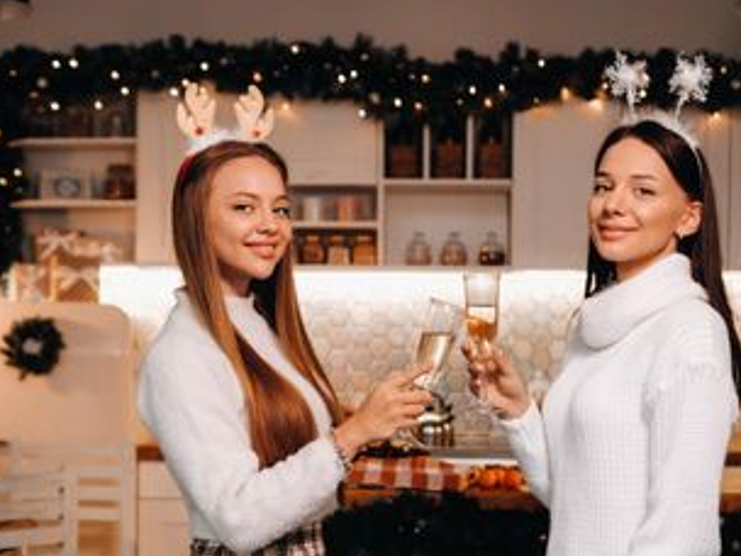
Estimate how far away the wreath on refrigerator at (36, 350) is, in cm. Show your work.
Edges: (0, 347), (65, 347)
Actual span ≈ 26.4 cm
Apparent span = 65 − 0 = 65 px
Focal length ≈ 1130 px
Distance = focal length × actual span / apparent span = 1130 × 26.4 / 65 = 459.0 cm
